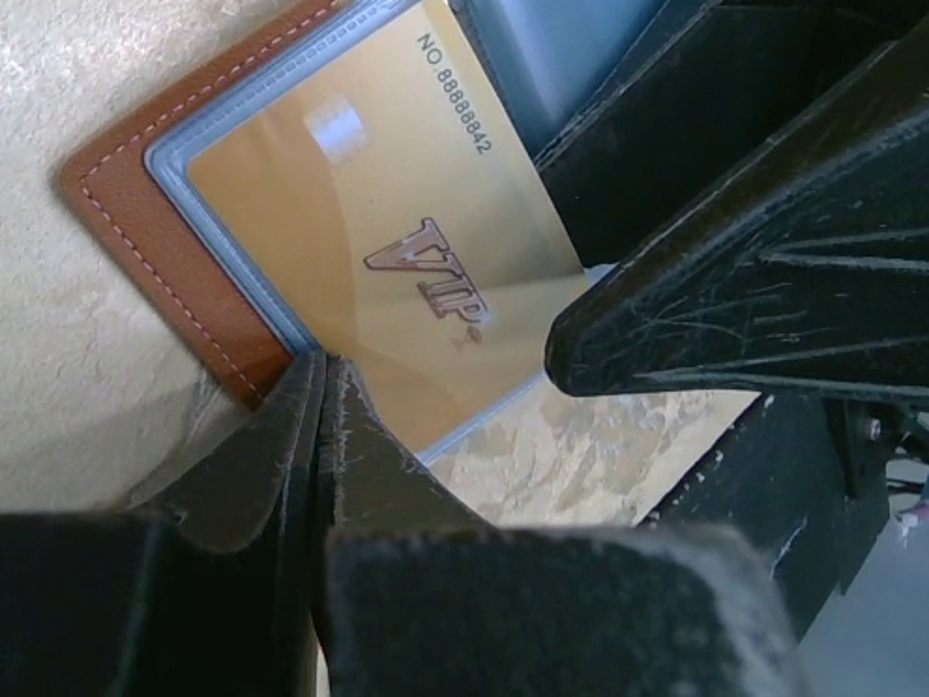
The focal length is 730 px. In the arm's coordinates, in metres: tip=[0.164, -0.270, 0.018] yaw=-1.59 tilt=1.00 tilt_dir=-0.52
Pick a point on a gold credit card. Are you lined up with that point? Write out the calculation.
Gold credit card: at (381, 192)
Spot straight below the gripper: (308, 369)
Error right in the picture ≈ -0.002 m
Error up in the picture ≈ 0.036 m
Picture right, in the arm's axes = (cos(yaw), sin(yaw)) = (cos(-1.59), sin(-1.59)) = (-0.019, -1.000)
Picture up, in the arm's axes = (-sin(yaw), cos(yaw)) = (1.000, -0.019)
Move = error right * picture right + error up * picture up = -0.002 * (-0.019, -1.000) + 0.036 * (1.000, -0.019) = (0.036, 0.001) m
New position = tip + move = (0.164, -0.270) + (0.036, 0.001) = (0.200, -0.269) m
Distance to move = sqrt(0.036^2 + 0.001^2) = 0.036 m
Lined up (within 0.02 m)? 0.036 >= 0.02, so no
